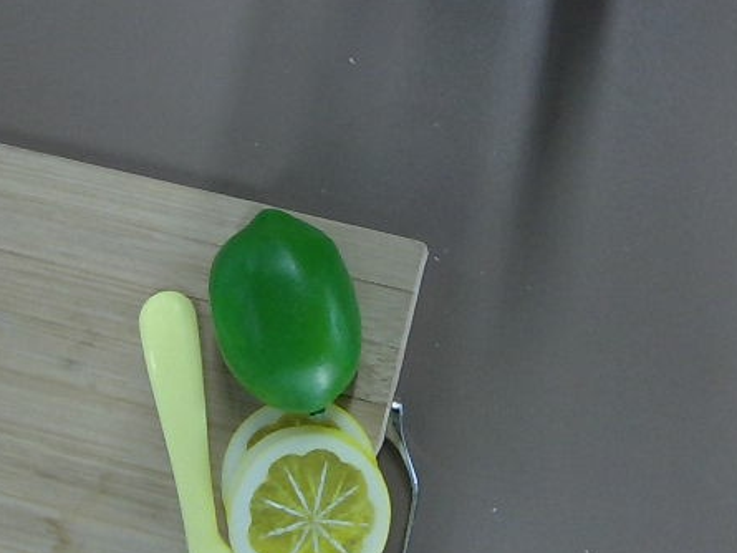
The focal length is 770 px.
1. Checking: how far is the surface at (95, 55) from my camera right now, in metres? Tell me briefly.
Maybe 0.332 m.
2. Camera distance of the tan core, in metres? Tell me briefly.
I can't answer that: there isn't a tan core in the photo.
